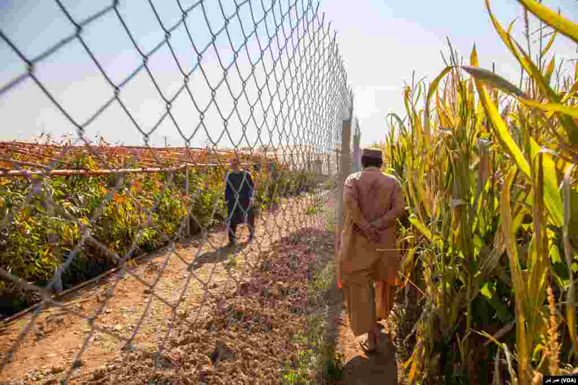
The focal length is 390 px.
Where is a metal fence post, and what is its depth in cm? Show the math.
Position in the image: (343, 169)
Endpoints: (336, 257), (351, 94)
Apparent size = √((351 - 336)² + (257 - 94)²) = 164 px
Physical size ≈ 179.0 cm
Distance from the camera = focal length · physical size / apparent size = 390 · 179.0 / 164 = 425.7 cm
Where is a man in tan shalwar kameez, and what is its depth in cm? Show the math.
Position in the image: (369, 245)
Endpoints: (366, 349), (373, 148)
Apparent size = √((373 - 366)² + (349 - 148)²) = 201 px
Physical size ≈ 174.4 cm
Distance from the camera = focal length · physical size / apparent size = 390 · 174.4 / 201 = 338.4 cm
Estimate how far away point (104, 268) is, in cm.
532.9
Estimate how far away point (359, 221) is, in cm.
335.3
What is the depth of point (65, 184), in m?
5.03
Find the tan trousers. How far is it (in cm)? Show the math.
Position in the image: (367, 304)
Endpoints: (351, 329), (383, 280)
Apparent size = √((383 - 351)² + (329 - 280)²) = 59 px
Physical size ≈ 50.0 cm
Distance from the camera = focal length · physical size / apparent size = 390 · 50.0 / 59 = 330.5 cm
